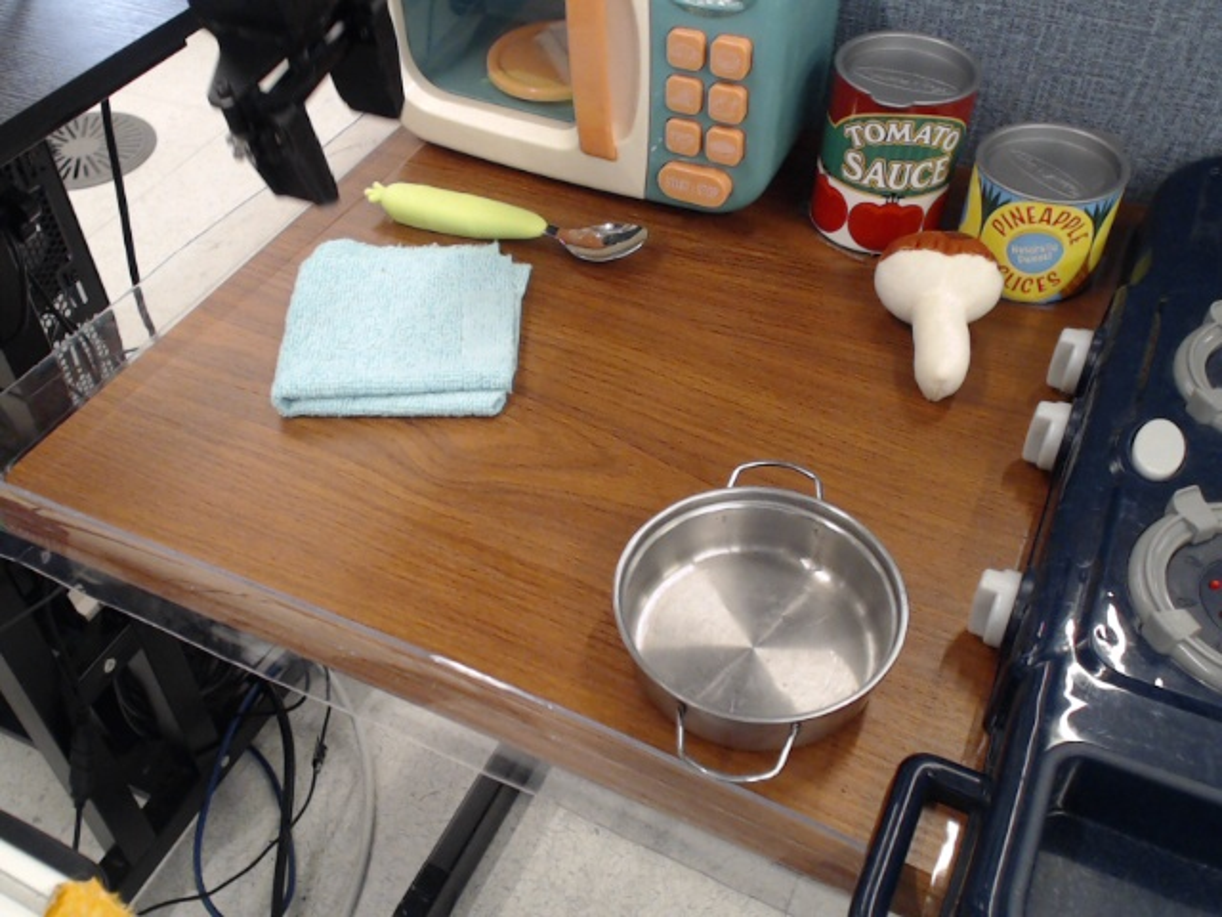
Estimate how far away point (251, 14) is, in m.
0.42
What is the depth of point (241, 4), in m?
0.42
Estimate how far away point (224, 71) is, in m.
0.42
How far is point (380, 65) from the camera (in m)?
0.47
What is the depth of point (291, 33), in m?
0.42
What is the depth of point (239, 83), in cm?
41.2
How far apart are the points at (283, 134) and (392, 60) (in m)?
0.08
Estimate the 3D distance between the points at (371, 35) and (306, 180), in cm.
6.7
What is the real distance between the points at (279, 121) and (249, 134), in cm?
1.3
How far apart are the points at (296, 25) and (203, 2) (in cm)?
3.8
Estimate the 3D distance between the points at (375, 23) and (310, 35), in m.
0.04
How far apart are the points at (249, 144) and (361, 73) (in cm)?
8.0
